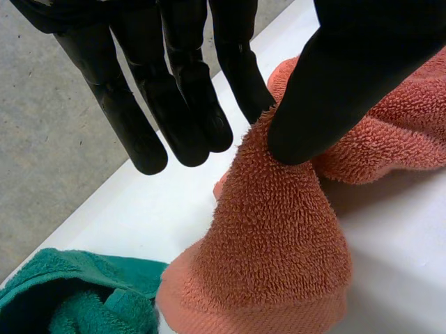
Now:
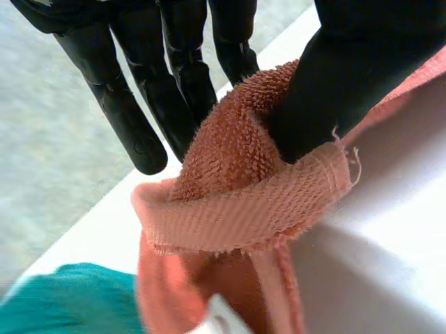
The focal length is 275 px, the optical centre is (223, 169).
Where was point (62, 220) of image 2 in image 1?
[48, 221]
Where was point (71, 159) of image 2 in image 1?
[55, 165]
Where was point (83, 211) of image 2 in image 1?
[67, 212]
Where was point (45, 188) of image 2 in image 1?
[31, 192]
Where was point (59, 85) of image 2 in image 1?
[42, 98]
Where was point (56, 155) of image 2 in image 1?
[41, 162]
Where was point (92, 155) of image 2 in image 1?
[74, 161]
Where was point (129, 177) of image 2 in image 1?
[110, 180]
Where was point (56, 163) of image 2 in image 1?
[41, 169]
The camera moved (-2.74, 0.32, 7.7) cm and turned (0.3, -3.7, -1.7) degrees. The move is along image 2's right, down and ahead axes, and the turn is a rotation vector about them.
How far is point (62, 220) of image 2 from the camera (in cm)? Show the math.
In image 1: (48, 221)
Lens distortion: small
With the camera's turn undone = (48, 221) rotated by (-0.3, 3.7, 1.7) degrees = (70, 216)
Parallax in x = 70 - 62 = 8 px, too small to triangulate
Estimated depth ~ 55.3 cm
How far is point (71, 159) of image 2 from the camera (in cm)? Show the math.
In image 1: (55, 165)
Lens distortion: small
With the camera's turn undone = (55, 165) rotated by (-0.3, 3.7, 1.7) degrees = (79, 162)
Parallax in x = 79 - 71 = 8 px, too small to triangulate
Estimated depth ~ 53.6 cm
